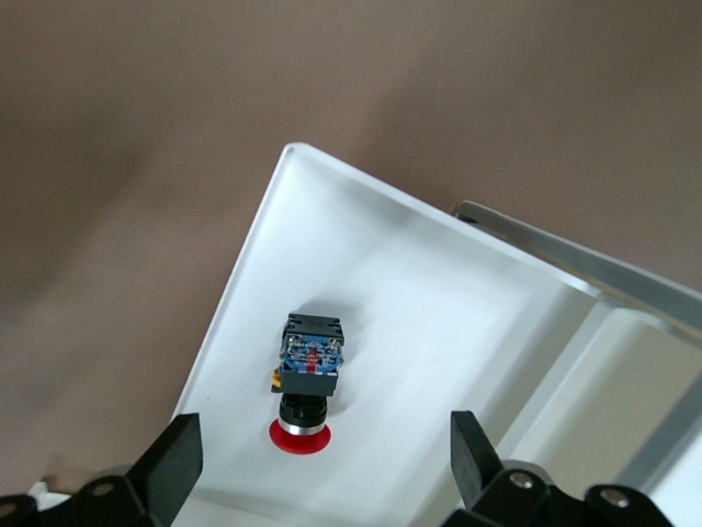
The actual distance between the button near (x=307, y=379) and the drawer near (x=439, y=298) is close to 0.095 m.
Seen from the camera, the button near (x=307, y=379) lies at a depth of 0.240 m.
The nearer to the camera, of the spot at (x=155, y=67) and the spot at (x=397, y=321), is the spot at (x=397, y=321).
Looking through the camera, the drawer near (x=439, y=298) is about 0.267 m away.
